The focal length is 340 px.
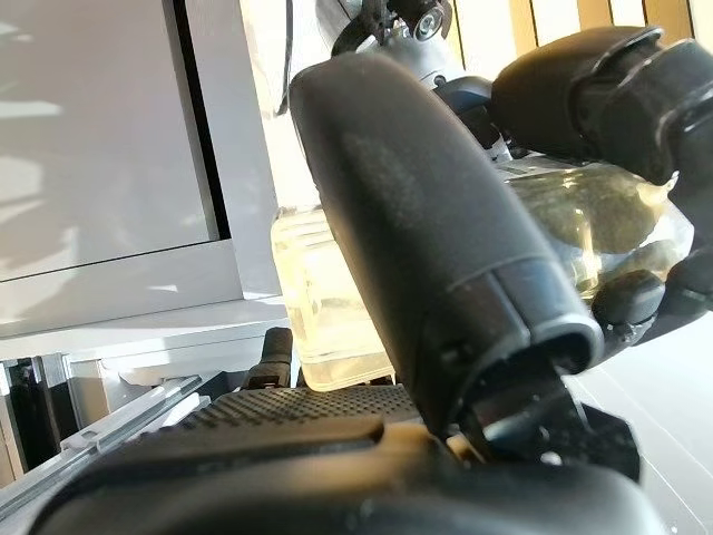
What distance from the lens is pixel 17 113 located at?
13.82 inches

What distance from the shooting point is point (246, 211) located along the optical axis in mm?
313

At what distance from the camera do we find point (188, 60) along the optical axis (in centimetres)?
30.8

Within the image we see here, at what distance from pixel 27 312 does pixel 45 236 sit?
0.100m

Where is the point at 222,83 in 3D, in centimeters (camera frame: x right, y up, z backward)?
(-11.3, 15.8, -29.5)

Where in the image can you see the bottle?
[323,323]

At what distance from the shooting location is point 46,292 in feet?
1.262

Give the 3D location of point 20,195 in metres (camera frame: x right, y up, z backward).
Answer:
(-0.366, 0.075, -0.368)

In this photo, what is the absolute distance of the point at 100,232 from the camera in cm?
35.9

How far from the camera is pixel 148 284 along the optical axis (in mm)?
361

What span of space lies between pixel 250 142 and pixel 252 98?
0.037m

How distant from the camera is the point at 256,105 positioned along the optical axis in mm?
294

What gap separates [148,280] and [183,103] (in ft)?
0.605

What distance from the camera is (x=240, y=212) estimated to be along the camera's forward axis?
12.38 inches
